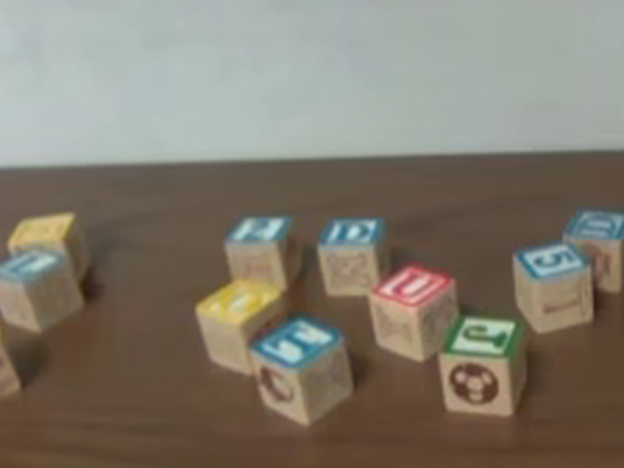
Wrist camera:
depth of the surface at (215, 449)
Around 38.9 centimeters.
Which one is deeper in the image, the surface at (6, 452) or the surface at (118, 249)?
The surface at (118, 249).
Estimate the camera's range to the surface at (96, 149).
Around 71.2 centimeters.
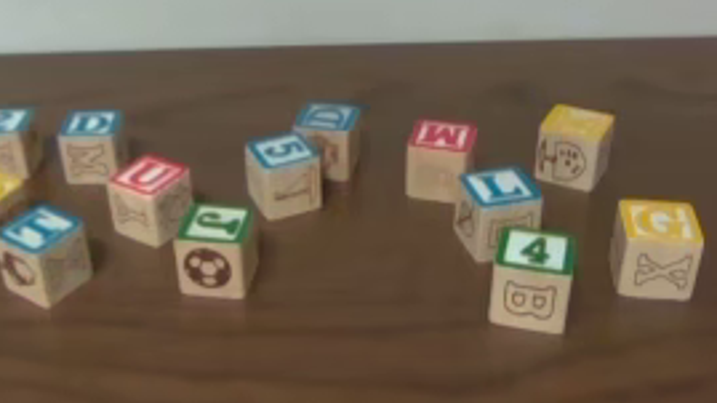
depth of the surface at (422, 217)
Around 43.1 centimeters.
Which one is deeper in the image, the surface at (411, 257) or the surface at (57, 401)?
The surface at (411, 257).
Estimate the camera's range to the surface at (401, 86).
Around 55.8 centimeters.
